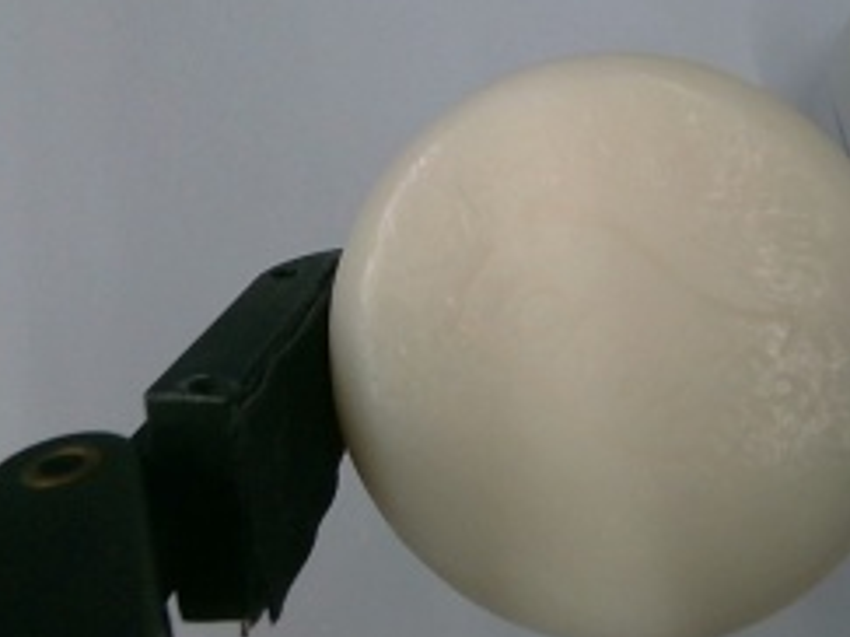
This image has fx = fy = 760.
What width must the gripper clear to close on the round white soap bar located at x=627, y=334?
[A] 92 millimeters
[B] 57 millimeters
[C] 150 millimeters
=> B
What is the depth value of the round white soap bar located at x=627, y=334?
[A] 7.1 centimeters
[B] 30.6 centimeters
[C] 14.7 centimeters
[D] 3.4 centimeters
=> A
